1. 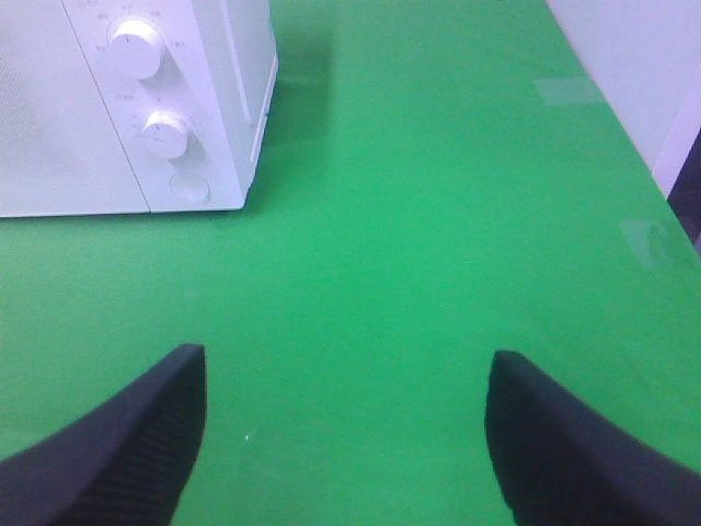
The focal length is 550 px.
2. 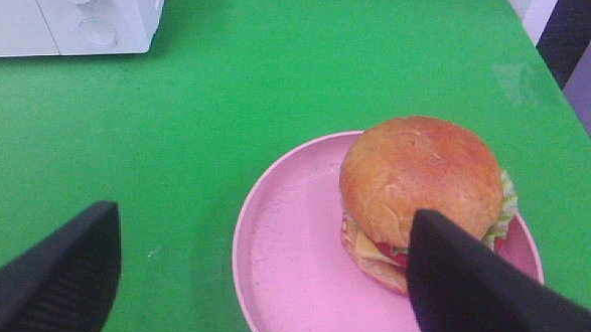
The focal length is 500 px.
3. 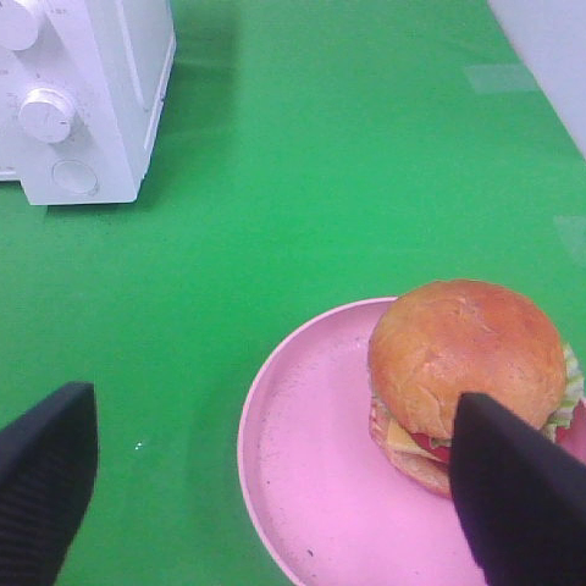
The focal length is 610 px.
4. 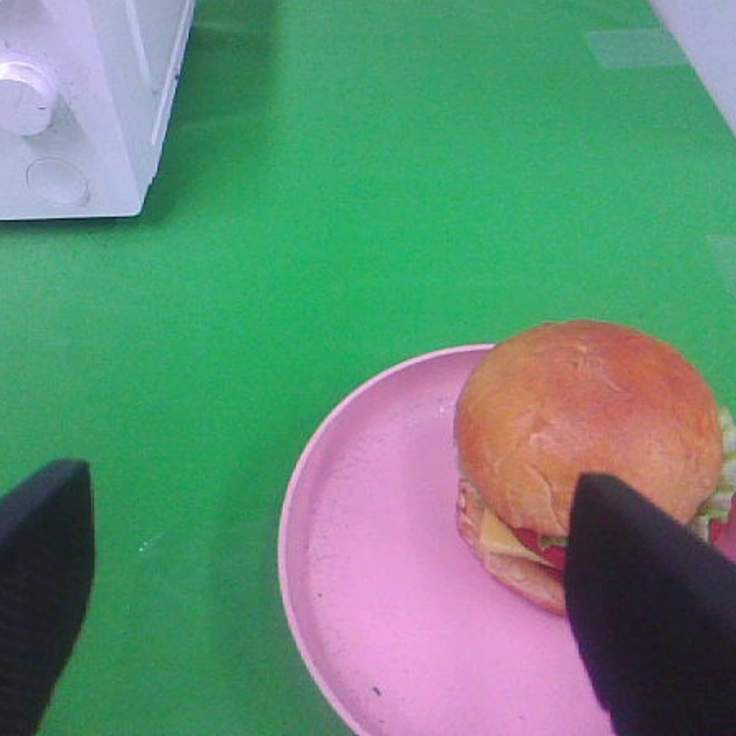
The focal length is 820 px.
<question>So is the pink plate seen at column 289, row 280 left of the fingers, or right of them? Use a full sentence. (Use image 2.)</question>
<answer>Relative to the gripper, the pink plate seen at column 289, row 280 is on the right.</answer>
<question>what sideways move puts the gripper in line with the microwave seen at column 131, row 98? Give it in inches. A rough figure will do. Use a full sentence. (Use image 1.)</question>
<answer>Relative to the jaws, the side-to-side position of the microwave seen at column 131, row 98 is 7 inches to the left.</answer>
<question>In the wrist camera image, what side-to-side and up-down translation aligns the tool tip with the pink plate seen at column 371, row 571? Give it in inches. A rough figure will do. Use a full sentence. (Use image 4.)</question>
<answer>Pointing the fingers straight at the pink plate seen at column 371, row 571 calls for a shift of 1 inch to the right and 7 inches down.</answer>
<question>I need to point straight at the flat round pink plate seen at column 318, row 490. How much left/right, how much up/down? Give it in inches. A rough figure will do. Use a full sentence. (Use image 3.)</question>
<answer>In the plane at right angles to the fingers, the tool must move to align with the flat round pink plate seen at column 318, row 490 by 1 inch to the right and 7 inches down.</answer>
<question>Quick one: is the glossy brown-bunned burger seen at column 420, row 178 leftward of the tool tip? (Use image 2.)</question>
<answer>nope</answer>
